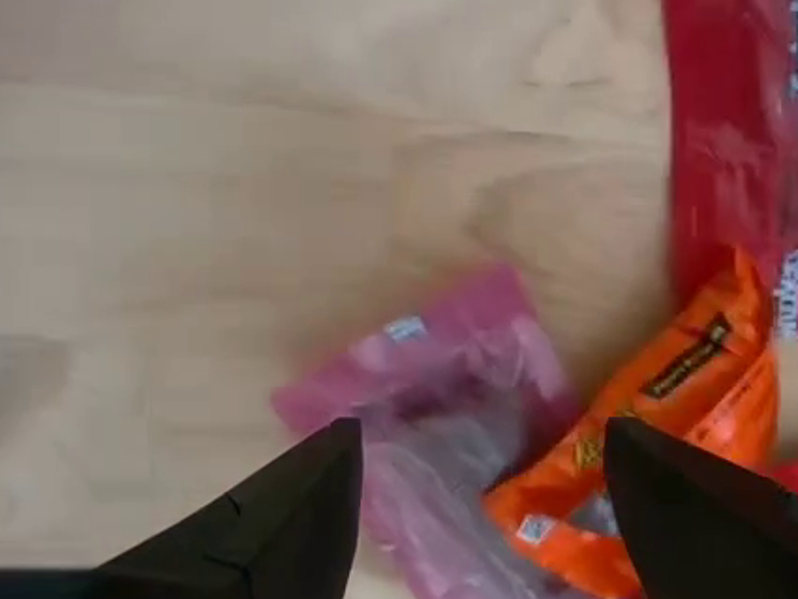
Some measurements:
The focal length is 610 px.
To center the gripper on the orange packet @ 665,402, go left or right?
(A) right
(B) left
A
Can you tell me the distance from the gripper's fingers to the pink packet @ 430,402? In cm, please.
2.6 cm
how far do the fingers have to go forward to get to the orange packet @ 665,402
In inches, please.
0.6 in
